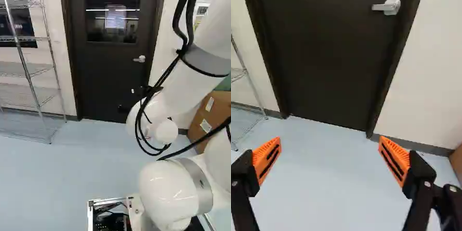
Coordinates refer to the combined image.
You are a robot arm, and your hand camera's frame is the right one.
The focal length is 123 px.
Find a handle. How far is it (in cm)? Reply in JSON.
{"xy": [385, 6], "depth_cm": 63.3}
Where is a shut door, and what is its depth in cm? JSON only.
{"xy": [320, 60], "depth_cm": 95.4}
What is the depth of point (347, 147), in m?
1.114
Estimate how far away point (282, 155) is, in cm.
104.2
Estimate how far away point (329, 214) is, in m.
0.747
